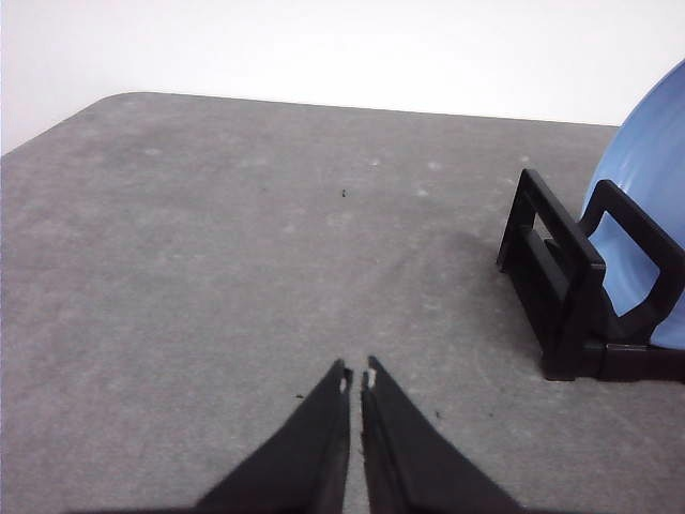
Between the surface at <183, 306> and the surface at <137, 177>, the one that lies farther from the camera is the surface at <137, 177>.
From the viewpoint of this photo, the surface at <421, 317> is 32.0 centimetres away.
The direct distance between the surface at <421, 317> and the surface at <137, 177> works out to 31.6 centimetres.
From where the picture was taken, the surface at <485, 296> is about 34.3 centimetres away.
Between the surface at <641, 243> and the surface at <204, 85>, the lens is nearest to the surface at <641, 243>.
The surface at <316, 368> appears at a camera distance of 27.6 centimetres.
